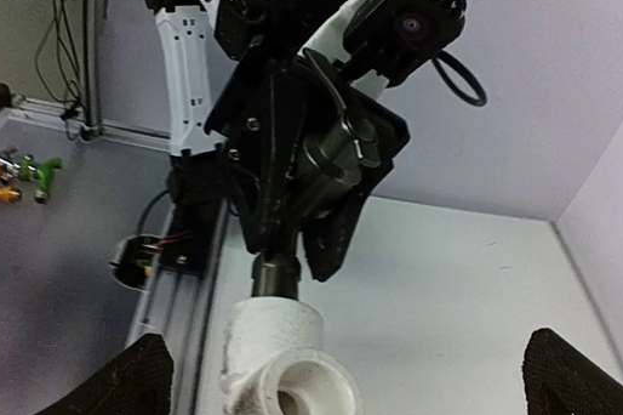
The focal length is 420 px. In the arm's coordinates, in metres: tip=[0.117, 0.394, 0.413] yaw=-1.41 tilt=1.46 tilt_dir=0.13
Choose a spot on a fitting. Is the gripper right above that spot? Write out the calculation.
Fitting: at (287, 370)
Where the gripper would land: (338, 386)
Error right in the image ≈ -0.015 m
Error up in the image ≈ 0.001 m
Image right, in the arm's axes = (cos(yaw), sin(yaw)) = (cos(-1.41), sin(-1.41)) = (0.160, -0.987)
Image up, in the arm's axes = (-sin(yaw), cos(yaw)) = (0.987, 0.160)
Move = error right × image right + error up × image up = -0.015 × (0.160, -0.987) + 0.001 × (0.987, 0.160) = (-0.001, 0.015) m
Goal = tip + move = (0.117, 0.394) + (-0.001, 0.015) = (0.116, 0.409) m
Distance to move = √((-0.001)² + 0.015²) = 0.015 m
Lined up (within 0.02 m)? 0.015 < 0.02, so yes
